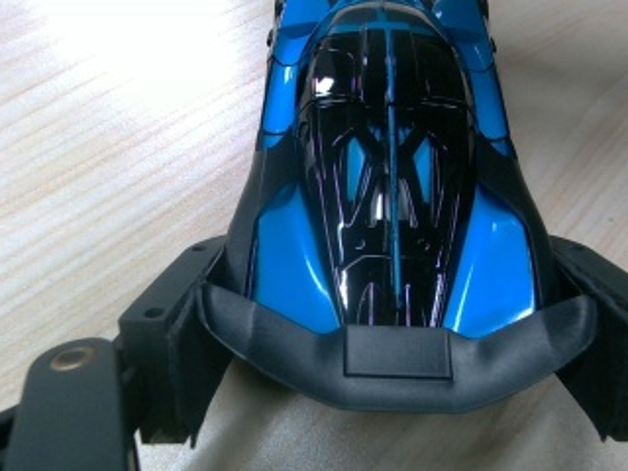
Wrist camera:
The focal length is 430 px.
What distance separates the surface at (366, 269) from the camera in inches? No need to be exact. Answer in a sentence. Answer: The depth is 3 inches.
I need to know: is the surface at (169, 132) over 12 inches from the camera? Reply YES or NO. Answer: NO
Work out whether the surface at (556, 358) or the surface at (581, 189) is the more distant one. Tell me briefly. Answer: The surface at (581, 189), I'd say.
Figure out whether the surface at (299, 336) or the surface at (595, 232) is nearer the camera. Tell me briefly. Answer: Closer: the surface at (299, 336)
